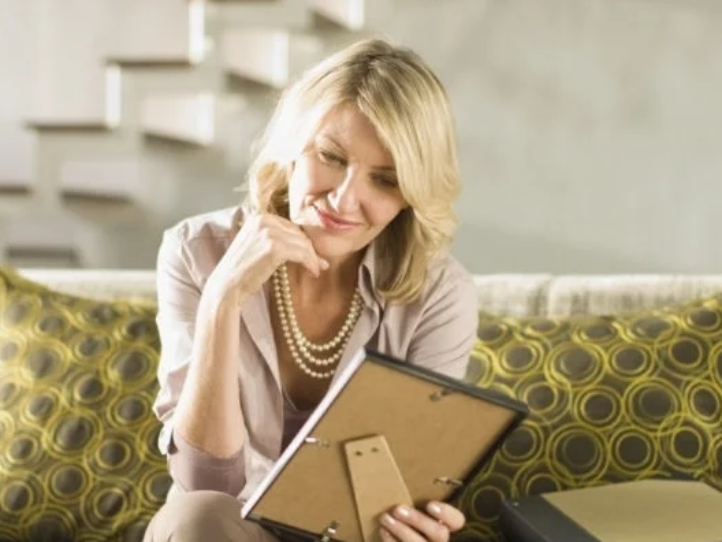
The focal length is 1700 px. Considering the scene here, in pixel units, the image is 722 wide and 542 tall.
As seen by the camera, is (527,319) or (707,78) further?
(707,78)

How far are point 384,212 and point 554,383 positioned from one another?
493 mm

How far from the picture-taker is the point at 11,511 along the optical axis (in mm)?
2474

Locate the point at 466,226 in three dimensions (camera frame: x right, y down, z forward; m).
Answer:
(0.34, -0.14, 5.47)

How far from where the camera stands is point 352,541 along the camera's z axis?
178 centimetres

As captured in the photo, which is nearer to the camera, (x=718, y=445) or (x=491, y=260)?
(x=718, y=445)

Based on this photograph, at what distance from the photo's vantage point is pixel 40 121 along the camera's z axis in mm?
5997

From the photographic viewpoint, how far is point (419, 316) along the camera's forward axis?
2.14m

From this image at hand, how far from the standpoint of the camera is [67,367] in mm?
2549

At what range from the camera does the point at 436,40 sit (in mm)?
5505

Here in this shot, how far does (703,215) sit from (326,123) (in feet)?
11.2

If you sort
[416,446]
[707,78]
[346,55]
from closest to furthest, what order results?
1. [416,446]
2. [346,55]
3. [707,78]

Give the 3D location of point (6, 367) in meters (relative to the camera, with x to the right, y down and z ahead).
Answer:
(-0.54, 0.15, 2.59)

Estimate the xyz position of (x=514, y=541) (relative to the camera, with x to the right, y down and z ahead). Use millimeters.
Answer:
(208, 364, 2288)

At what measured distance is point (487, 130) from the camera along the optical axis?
5.45m

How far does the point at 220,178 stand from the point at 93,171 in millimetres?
517

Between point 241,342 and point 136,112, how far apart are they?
3432mm

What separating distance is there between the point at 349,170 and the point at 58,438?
30.1 inches

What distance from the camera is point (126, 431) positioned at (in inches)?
98.1

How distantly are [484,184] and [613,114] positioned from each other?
47 cm

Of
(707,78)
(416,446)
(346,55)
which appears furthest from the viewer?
(707,78)

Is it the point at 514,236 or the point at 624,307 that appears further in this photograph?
the point at 514,236

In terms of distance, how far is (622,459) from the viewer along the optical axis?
2.33 meters
